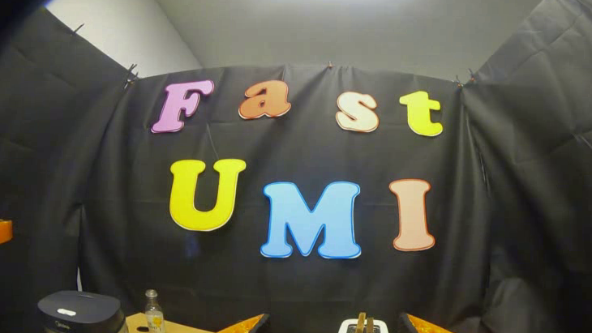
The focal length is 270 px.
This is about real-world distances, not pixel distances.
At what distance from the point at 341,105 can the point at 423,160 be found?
1.441ft

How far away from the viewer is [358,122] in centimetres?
107.8

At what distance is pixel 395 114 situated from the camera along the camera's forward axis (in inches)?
43.12

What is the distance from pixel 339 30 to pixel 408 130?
172.9 centimetres

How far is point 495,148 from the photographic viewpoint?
845 millimetres

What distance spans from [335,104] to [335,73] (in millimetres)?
227

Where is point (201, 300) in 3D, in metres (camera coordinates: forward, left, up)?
(0.834, 0.391, -0.558)

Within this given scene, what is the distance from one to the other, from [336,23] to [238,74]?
1461 mm

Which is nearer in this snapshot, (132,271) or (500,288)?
(500,288)

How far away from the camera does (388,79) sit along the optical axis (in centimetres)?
118.9

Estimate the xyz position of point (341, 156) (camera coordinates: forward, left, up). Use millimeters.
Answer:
(1016, -175, 45)

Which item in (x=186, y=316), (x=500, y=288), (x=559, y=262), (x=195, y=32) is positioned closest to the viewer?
(x=559, y=262)

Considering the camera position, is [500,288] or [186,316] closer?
[500,288]

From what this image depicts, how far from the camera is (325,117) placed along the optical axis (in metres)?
1.096

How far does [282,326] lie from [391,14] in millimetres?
2625

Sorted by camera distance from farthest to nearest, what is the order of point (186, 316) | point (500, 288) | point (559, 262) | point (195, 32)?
point (195, 32), point (186, 316), point (500, 288), point (559, 262)

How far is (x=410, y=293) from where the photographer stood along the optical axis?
75.2 cm

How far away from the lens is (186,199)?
972mm

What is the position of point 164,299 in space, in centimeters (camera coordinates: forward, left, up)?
(83.6, 57.1, -56.9)

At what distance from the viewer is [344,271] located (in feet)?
2.709

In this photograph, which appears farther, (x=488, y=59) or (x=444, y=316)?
(x=488, y=59)

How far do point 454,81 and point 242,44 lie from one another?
2.089 m

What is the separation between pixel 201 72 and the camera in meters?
1.262
